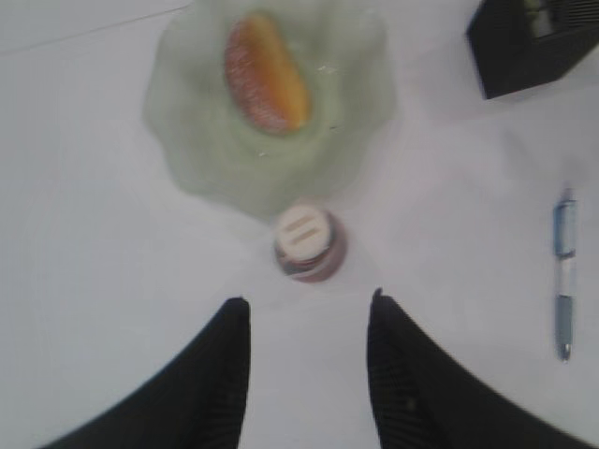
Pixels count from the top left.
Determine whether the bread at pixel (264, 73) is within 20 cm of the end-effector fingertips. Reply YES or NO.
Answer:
NO.
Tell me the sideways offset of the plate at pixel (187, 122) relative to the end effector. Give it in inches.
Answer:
Left 4.3 in.
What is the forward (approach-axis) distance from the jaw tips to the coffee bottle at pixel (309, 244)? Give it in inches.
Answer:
5.4 in.
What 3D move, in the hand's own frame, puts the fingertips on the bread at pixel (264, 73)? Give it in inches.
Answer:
Left 1.4 in, then up 1.6 in, then forward 12.0 in.
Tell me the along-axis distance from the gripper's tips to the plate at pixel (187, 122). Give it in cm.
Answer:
32.5 cm.
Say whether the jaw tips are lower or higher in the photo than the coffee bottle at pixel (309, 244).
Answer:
Lower.
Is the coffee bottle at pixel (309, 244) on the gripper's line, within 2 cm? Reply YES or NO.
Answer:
NO.
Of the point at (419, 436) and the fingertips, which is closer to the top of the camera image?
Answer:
The fingertips.
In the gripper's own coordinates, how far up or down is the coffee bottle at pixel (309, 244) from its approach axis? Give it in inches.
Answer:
Down 1.6 in.
